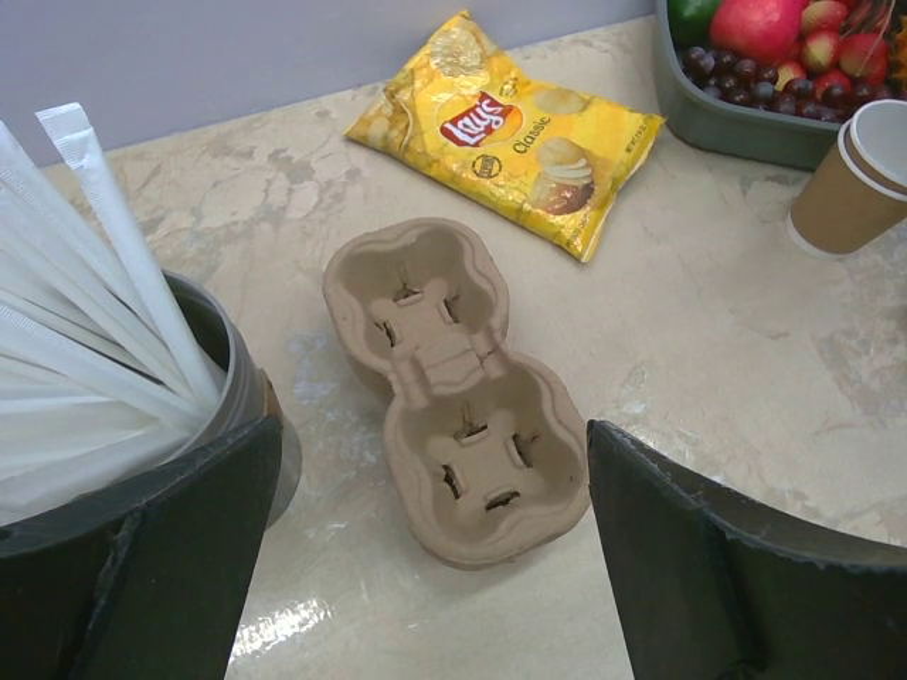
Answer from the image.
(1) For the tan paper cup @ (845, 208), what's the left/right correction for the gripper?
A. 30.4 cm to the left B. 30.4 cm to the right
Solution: B
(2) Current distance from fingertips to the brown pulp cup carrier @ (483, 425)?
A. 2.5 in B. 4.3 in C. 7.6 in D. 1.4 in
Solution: C
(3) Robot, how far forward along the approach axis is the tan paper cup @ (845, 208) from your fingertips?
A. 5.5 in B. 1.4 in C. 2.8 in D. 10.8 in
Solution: D
